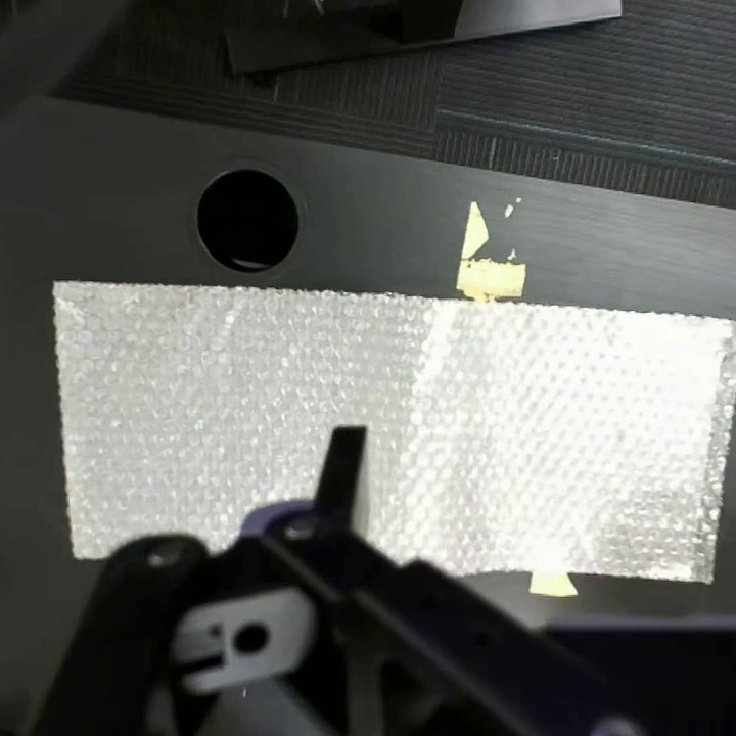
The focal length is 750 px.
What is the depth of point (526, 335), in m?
0.57
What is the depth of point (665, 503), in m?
0.61
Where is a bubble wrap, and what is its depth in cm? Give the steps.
Position in the image: (542, 412)
Opposite edges: (63, 418), (727, 447)
Span in pixels = sqrt((727 - 63)^2 + (447 - 418)^2) = 665 px
Actual span ≈ 52.2 cm
Depth = focal length * actual span / span in pixels = 750 * 52.2 / 665 = 58.9 cm
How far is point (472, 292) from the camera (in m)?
0.57
